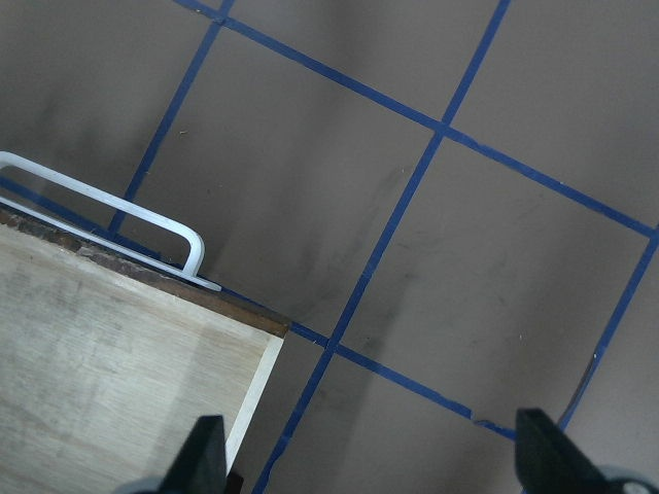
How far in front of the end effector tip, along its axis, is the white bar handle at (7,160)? 18 cm.
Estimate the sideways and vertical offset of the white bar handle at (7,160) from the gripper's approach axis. Left 24 cm and up 10 cm.
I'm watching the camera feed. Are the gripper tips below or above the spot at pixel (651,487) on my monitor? Above.
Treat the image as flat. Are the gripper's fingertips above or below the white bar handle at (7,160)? Below.
